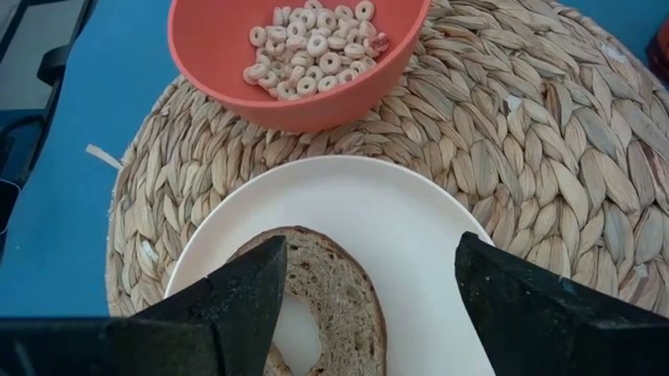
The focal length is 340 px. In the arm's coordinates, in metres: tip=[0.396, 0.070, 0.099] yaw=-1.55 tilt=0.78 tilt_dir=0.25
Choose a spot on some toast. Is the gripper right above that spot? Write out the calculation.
Toast: at (328, 282)
Spot straight below the gripper: (388, 280)
Gap right in the picture ≈ -0.029 m
Gap up in the picture ≈ -0.002 m
Picture right, in the arm's axes = (cos(yaw), sin(yaw)) = (cos(-1.55), sin(-1.55)) = (0.021, -1.000)
Picture up, in the arm's axes = (-sin(yaw), cos(yaw)) = (1.000, 0.021)
Move = gap right · picture right + gap up · picture up = -0.029 · (0.021, -1.000) + (-0.002) · (1.000, 0.021) = (-0.003, 0.029) m
Target = tip + move = (0.396, 0.070) + (-0.003, 0.029) = (0.393, 0.099) m
Length of the move = √((-0.003)² + 0.029²) = 0.029 m
Lined up (within 0.02 m)? 0.029 ≥ 0.02, so no
